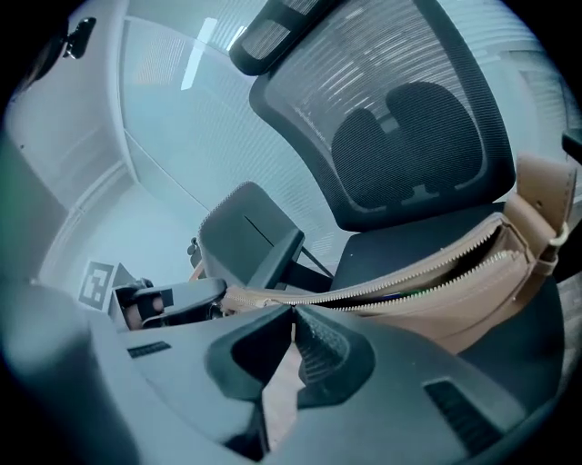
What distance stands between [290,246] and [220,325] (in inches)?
9.43

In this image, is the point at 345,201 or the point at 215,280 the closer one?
the point at 215,280

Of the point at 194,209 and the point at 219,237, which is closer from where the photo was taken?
the point at 219,237

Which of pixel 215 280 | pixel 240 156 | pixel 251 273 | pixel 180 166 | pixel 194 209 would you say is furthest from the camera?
pixel 194 209

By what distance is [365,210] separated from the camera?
0.340 meters

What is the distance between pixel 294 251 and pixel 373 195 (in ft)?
0.771

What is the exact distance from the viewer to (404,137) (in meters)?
0.184

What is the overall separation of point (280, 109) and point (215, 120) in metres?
0.420

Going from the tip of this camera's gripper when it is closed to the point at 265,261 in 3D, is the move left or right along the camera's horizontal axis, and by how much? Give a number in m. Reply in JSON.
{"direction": "left", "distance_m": 0.057}

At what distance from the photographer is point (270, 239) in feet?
1.701

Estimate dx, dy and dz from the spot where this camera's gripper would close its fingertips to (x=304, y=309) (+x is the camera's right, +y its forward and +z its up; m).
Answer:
(0.016, -0.014, 0.000)

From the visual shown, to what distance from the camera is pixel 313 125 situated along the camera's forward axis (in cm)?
27.7

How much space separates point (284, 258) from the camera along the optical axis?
0.285 metres

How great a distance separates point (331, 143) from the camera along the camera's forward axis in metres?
0.277

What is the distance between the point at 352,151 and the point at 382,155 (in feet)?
0.214

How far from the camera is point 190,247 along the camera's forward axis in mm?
1706

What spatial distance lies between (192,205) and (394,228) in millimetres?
1586

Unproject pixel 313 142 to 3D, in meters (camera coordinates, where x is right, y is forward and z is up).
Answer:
(0.052, 0.300, 0.234)

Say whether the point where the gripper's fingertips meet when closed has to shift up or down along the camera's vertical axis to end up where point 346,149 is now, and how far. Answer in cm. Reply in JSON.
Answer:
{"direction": "up", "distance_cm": 24.7}

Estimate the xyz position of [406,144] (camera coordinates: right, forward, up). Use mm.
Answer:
(221, 190, 176)

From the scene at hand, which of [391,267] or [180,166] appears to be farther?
[180,166]

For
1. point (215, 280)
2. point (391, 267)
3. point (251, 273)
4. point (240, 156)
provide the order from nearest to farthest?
point (215, 280)
point (391, 267)
point (251, 273)
point (240, 156)

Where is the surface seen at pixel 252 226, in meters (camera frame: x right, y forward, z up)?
(-0.136, 0.456, 0.032)

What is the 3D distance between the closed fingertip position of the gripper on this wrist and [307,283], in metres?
0.237

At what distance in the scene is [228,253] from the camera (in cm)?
38.4

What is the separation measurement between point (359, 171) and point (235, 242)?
392 millimetres

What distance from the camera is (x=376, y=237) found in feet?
1.166
